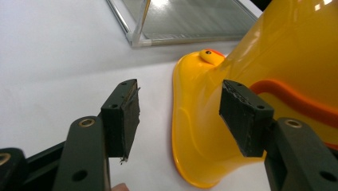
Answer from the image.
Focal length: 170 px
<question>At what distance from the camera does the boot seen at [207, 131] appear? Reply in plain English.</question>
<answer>Relative to the camera, the boot seen at [207, 131] sits at a depth of 0.16 meters.</answer>
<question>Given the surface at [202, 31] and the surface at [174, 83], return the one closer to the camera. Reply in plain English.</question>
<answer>For the surface at [202, 31] versus the surface at [174, 83], closer to the camera is the surface at [174, 83].</answer>
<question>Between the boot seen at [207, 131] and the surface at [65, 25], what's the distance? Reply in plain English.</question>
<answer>As the crow flies, the boot seen at [207, 131] to the surface at [65, 25] is 0.25 meters.</answer>
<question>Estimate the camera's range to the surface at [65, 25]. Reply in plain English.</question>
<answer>The surface at [65, 25] lies at roughly 0.25 meters from the camera.</answer>
